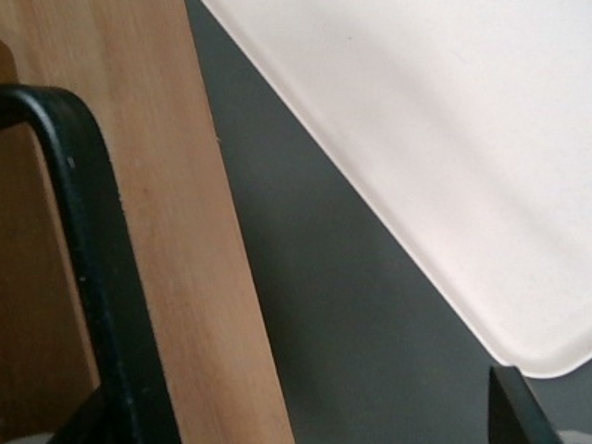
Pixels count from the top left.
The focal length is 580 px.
**How far off is point (171, 284) from whoever took this picture (centimetres)? Number only.**
19.6

**What's the depth to the handle (centimetres)? Number only. If something is missing from the image, reply 'NOT_FOUND'.**
12.1

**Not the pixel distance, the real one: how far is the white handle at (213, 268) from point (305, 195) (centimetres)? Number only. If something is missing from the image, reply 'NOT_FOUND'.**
NOT_FOUND

